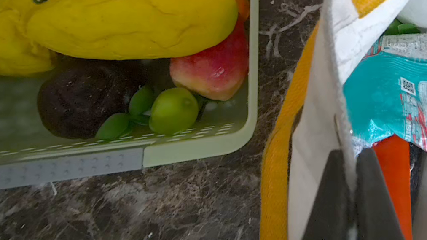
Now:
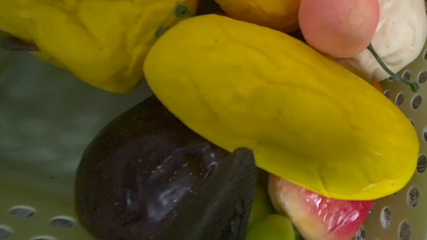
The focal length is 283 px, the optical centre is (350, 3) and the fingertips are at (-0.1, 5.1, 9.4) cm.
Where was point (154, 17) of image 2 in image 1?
[32, 13]
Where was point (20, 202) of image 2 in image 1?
[26, 148]
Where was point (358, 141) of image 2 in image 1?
[160, 11]
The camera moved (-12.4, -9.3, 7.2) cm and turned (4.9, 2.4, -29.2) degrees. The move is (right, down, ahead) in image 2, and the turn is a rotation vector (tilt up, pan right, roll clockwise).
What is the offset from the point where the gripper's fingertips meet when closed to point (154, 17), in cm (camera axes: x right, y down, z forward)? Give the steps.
In image 1: (32, 13)
Lens distortion: small
Corrected for the turn = (32, 13) rotated by (-4.9, -2.4, 29.2) degrees = (42, -127)
Parallax in y = -127 - 17 = -144 px
Pixels from centre = -127 - 3 = -130 px
Depth = (focal length × move down - pixels from centre × move ahead) / parallax = (283 × (-9.3) - (-130) × 7.2) / (-144) = (-2631.9 - (-936)) / (-144) = -1695.9 / (-144) = 11.8 cm
Right of the camera = (x - centre x) × depth / focal length = (154 - 350) × 11.8 / 283 = -8.2 cm
Down from the camera = (y - centre y) × depth / focal length = (17 - 3) × 11.8 / 283 = 0.6 cm
From the fingertips = (right, down, depth) - fingertips = (-8.2, 0.6, 11.8) - (-0.1, 5.1, 9.4) = (-8.1, -4.5, 2.4) cm
Between the fingers? no
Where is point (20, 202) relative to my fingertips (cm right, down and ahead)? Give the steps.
In image 1: (26, 148)
Lens distortion: small
Corrected for the turn = (26, 148) rotated by (-4.9, -2.4, 29.2) degrees = (-50, -10)
Parallax in y = -10 - 202 = -212 px
Pixels from centre = -10 - 3 = -13 px
Depth = (focal length × move down - pixels from centre × move ahead) / parallax = (283 × (-9.3) - (-13) × 7.2) / (-212) = (-2631.9 - (-93.6)) / (-212) = -2538.3 / (-212) = 12.0 cm
Right of the camera ≈ -14.1 cm
Down from the camera ≈ 7.9 cm
From the fingertips = (right, down, depth) - fingertips = (-14.1, 7.9, 12.0) - (-0.1, 5.1, 9.4) = (-14.0, 2.8, 2.6) cm
Between the fingers? no
